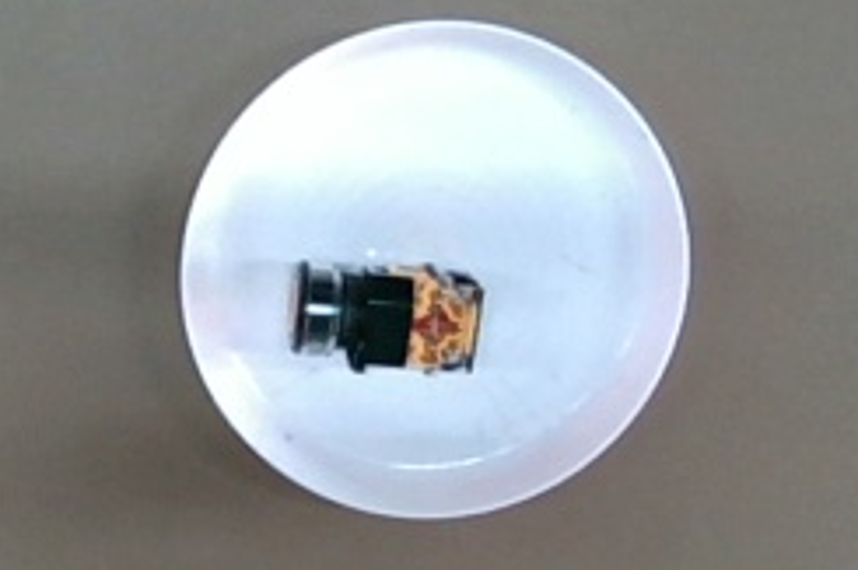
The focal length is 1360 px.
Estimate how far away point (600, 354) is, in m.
0.516
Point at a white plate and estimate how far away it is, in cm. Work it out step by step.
Position in the image: (460, 145)
Edge pixels: (183, 269), (688, 269)
Size in pixels = 688 - 183 = 505 px
Physical size ≈ 18.4 cm
Distance = focal length · physical size / size in pixels = 1360 · 18.4 / 505 = 49.6 cm
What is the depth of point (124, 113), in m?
0.491
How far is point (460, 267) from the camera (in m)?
0.508
